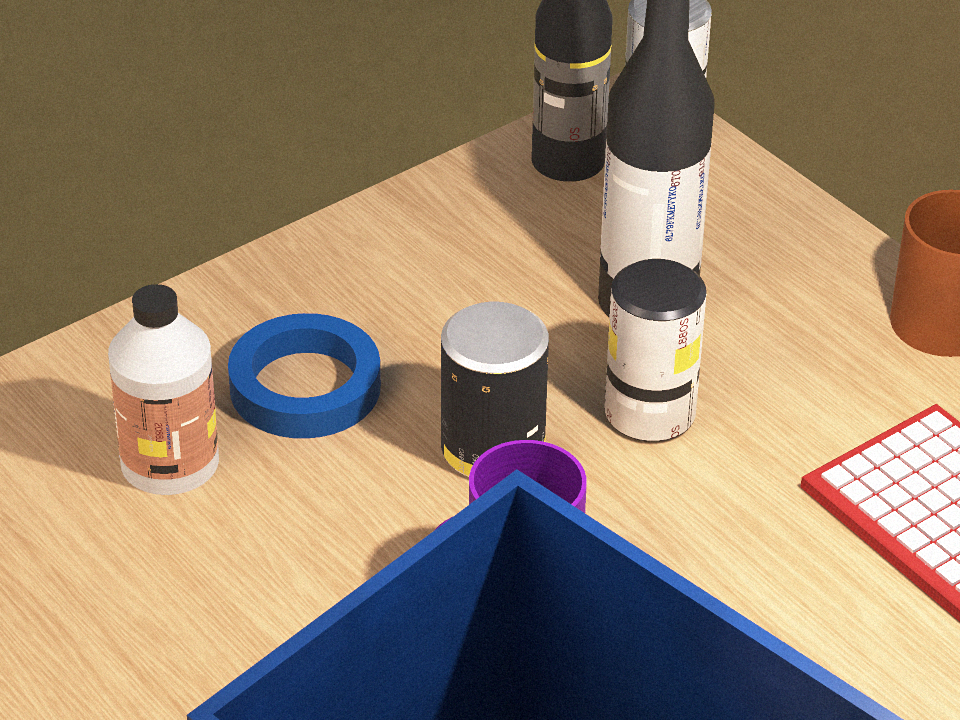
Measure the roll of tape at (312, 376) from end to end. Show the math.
Real span ≈ 10.9 cm
Endpoints: (229, 376), (380, 376)
Apparent span = 380 - 229 = 151 px
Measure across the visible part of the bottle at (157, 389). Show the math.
Real span ≈ 6.8 cm
Endpoints: (113, 394), (212, 384)
Apparent span = √((212 - 113)² + (394 - 384)²) = 100 px
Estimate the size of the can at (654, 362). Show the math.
Real span ≈ 13.3 cm
Endpoints: (650, 441), (660, 259)
Apparent span = √((660 - 650)² + (441 - 259)²) = 182 px
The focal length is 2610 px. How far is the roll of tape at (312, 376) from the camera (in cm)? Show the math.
Distance = focal length × real span / apparent span = 2610 × 10.9 / 151 = 188.4 cm
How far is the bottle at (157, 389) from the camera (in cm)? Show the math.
Distance = focal length × real span / apparent span = 2610 × 6.8 / 100 = 177.5 cm
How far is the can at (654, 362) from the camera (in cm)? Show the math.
Distance = focal length × real span / apparent span = 2610 × 13.3 / 182 = 190.7 cm
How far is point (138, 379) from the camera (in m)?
1.757
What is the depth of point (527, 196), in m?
2.083
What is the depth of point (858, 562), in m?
1.782
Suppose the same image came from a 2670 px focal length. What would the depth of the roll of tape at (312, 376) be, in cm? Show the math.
Distance = focal length × real span / apparent span = 2670 × 10.9 / 151 = 192.7 cm
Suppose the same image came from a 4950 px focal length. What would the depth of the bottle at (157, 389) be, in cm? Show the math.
Distance = focal length × real span / apparent span = 4950 × 6.8 / 100 = 336.6 cm
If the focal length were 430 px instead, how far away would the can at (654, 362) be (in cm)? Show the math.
Distance = focal length × real span / apparent span = 430 × 13.3 / 182 = 31.4 cm
